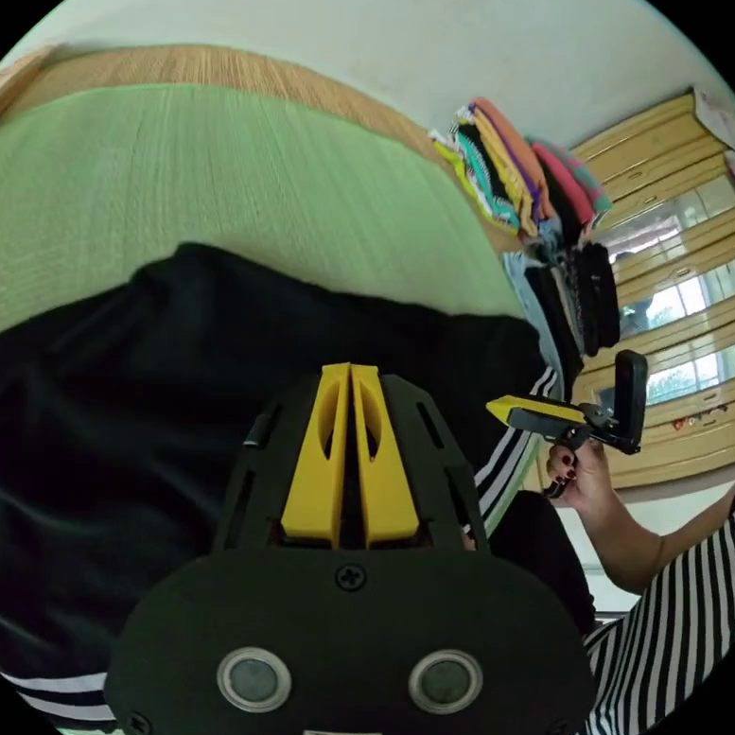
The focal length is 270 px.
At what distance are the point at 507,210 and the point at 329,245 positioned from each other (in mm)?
676

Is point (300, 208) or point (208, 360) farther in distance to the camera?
point (300, 208)

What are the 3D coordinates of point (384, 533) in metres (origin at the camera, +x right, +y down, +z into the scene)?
(0.005, 0.042, 0.060)

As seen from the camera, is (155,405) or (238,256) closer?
(155,405)

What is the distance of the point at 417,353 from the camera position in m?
0.31

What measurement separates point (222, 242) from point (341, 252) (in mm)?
129

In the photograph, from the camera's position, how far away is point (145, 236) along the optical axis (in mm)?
152

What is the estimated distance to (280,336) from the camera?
0.688ft

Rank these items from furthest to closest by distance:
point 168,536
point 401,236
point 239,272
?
point 401,236
point 239,272
point 168,536

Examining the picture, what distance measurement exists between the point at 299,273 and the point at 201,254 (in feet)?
0.30

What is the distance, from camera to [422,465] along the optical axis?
0.08 metres

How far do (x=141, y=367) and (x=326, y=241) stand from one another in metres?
0.22

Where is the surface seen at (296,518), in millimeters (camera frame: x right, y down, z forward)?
(-18, 39, 61)

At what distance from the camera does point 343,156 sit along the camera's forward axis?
337 millimetres

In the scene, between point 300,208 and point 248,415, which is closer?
point 248,415

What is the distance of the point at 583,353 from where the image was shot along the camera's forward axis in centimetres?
82.3

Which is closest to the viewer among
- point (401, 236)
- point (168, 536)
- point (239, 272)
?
point (168, 536)

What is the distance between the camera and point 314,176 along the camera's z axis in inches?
11.28

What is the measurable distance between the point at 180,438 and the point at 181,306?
95 millimetres

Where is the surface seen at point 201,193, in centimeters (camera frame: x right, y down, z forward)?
(-15.3, -16.7, 18.9)

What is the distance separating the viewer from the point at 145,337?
0.14 meters

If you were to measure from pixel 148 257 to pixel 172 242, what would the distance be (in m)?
0.02

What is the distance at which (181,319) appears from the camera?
0.16m
